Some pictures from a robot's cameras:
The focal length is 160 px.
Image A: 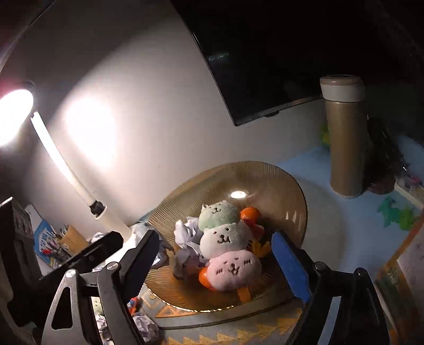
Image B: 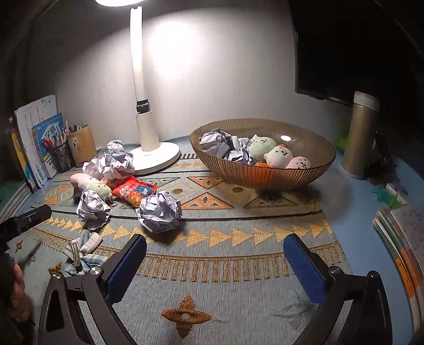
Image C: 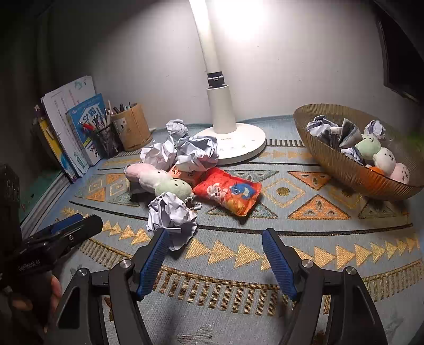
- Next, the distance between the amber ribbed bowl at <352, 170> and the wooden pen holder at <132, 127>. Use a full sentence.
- As the crow flies, the amber ribbed bowl at <352, 170> to the wooden pen holder at <132, 127> is 46.5 cm.
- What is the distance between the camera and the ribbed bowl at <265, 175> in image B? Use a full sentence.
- The estimated depth of the ribbed bowl at <265, 175> in image B from the camera is 18.5 cm.
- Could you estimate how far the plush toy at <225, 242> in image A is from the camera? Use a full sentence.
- The distance from the camera to the plush toy at <225, 242> in image A is 18.4 cm.
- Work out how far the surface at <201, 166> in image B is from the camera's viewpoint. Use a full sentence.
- The camera is separated from the surface at <201, 166> in image B by 33.9 cm.
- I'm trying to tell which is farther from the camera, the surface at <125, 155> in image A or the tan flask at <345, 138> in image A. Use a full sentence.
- Ranking the surface at <125, 155> in image A and the tan flask at <345, 138> in image A by depth, the farther comes out as the surface at <125, 155> in image A.
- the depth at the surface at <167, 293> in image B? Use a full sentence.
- The camera sees the surface at <167, 293> in image B at a depth of 13.3 cm.
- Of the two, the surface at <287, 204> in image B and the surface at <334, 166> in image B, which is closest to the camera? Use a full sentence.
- From the camera's viewpoint, the closer of the surface at <287, 204> in image B and the surface at <334, 166> in image B is the surface at <287, 204> in image B.
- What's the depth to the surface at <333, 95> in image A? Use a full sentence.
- Along the camera's viewing axis, the surface at <333, 95> in image A is 14.9 cm out.
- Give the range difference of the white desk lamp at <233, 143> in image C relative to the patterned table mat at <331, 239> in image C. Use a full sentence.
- The depth offset of the white desk lamp at <233, 143> in image C relative to the patterned table mat at <331, 239> in image C is 15.3 cm.
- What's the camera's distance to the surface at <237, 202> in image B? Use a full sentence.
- The camera depth at the surface at <237, 202> in image B is 24.4 cm.
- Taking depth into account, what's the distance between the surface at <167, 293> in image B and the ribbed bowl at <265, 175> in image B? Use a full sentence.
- The real-world distance between the surface at <167, 293> in image B and the ribbed bowl at <265, 175> in image B is approximately 16.8 cm.
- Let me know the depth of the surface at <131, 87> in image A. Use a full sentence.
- Looking through the camera, the surface at <131, 87> in image A is about 25.6 cm away.
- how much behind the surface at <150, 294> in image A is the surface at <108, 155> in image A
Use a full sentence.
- Measured from the camera, the surface at <108, 155> in image A sits behind the surface at <150, 294> in image A by 8.2 cm.
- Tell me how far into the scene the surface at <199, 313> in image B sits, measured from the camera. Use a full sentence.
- The surface at <199, 313> in image B lies at roughly 11.8 cm from the camera.
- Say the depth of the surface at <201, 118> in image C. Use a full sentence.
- Relative to the camera, the surface at <201, 118> in image C sits at a depth of 40.7 cm.
